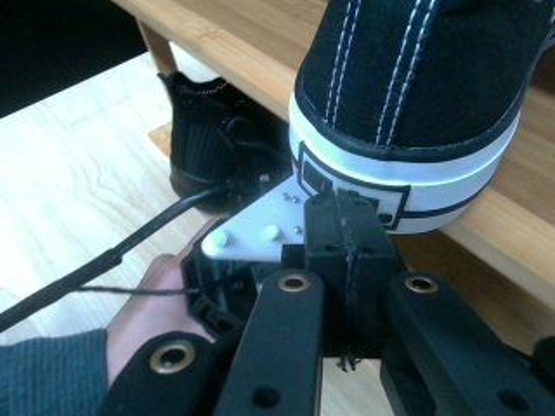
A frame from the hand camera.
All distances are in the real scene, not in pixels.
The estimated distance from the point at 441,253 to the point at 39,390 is 29.5cm.
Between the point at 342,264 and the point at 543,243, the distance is 7.3cm.
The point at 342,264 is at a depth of 8.0cm.
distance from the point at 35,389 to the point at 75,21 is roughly 48.5cm
